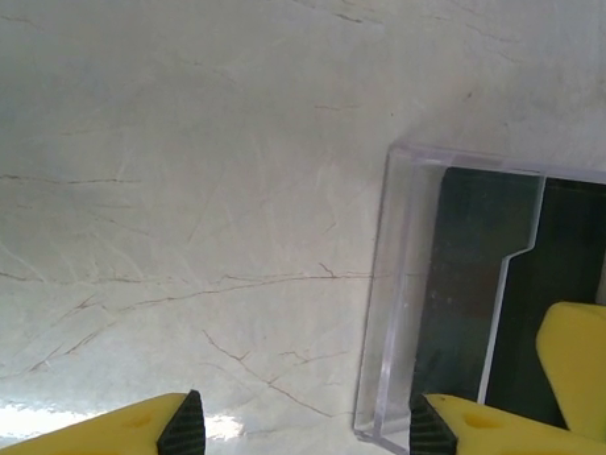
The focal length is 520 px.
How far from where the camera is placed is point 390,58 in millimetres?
165

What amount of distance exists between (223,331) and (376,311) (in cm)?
5.7

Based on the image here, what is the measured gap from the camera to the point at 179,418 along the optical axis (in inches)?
3.07

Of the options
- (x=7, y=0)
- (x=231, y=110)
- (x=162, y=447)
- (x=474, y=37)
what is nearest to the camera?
(x=162, y=447)

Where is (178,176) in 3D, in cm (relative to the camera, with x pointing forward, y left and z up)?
(13.7, 3.3, 1.4)

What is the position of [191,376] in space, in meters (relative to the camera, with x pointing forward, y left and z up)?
(0.150, 0.032, -0.043)

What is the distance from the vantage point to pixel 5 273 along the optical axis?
0.121 metres

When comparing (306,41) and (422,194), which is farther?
(422,194)

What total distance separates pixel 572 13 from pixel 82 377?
0.220 m

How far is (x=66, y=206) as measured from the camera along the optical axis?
0.409 feet

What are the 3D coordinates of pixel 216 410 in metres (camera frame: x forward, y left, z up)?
(0.157, 0.026, -0.056)

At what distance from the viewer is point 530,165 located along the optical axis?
0.688 feet

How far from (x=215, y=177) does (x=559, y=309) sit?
102mm

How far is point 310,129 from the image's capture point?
0.155 meters

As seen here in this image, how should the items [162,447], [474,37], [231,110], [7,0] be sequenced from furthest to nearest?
[474,37] > [231,110] > [7,0] > [162,447]

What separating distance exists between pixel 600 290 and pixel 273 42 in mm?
116

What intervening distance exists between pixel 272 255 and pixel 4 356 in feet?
0.243

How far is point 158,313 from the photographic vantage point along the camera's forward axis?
142 mm

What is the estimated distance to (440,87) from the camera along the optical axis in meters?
0.177

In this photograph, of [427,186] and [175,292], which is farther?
[427,186]

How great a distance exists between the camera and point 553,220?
5.92 inches

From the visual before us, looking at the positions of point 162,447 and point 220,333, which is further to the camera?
point 220,333
